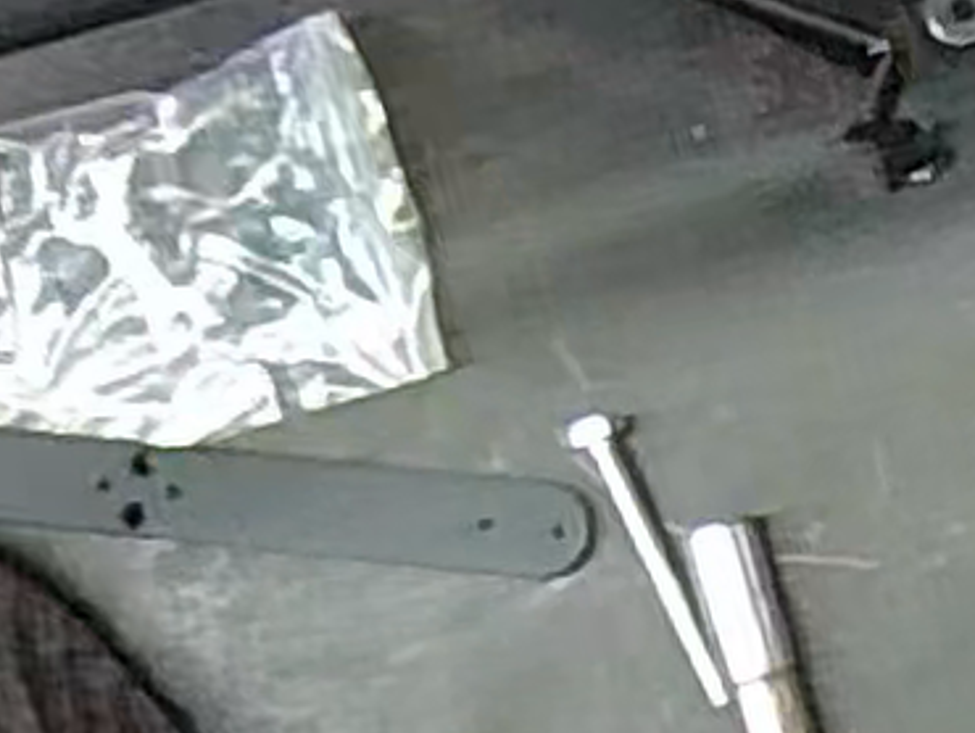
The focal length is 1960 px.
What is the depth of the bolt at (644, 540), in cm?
61.2
